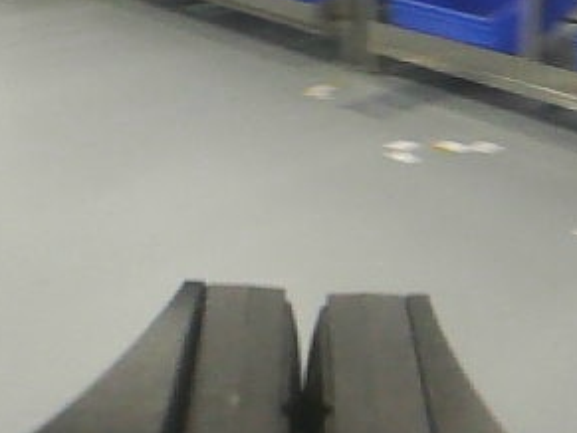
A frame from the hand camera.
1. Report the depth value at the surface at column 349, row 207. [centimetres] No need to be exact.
228 cm
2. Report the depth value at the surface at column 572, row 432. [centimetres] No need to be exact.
156 cm
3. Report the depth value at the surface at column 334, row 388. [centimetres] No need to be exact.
10 cm
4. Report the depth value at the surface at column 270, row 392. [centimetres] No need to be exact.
10 cm
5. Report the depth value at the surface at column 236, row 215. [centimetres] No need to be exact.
228 cm
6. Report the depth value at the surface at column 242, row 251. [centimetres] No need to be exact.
215 cm
